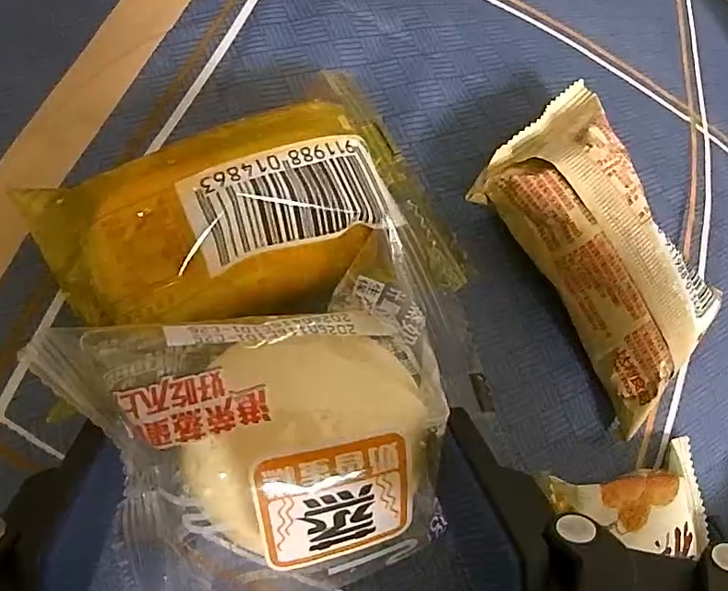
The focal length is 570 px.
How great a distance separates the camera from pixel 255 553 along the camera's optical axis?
0.10 m

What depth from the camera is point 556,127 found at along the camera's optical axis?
170 mm

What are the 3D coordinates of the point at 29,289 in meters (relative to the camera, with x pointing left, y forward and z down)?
(0.094, 0.140, -0.001)

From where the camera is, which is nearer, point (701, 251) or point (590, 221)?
point (590, 221)

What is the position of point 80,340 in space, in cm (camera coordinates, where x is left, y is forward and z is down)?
(5.5, 10.1, 0.9)

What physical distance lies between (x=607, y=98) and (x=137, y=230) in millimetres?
196

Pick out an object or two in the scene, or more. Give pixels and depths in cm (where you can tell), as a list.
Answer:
- yellow barcoded cake [222,230]: 11.3 cm
- clear-wrapped round white cake [304,452]
- long beige packet [592,257]: 15.6 cm

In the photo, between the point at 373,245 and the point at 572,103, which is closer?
the point at 373,245

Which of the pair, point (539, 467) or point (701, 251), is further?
point (701, 251)

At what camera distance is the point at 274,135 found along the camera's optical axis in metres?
0.12

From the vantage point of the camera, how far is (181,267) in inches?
4.43

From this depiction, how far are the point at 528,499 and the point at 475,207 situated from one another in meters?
0.11

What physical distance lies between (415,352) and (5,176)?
133 millimetres

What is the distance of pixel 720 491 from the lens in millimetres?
181

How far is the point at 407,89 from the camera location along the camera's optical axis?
18.9 centimetres

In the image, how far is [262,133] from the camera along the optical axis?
12.3cm

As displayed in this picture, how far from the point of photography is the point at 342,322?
0.376 ft
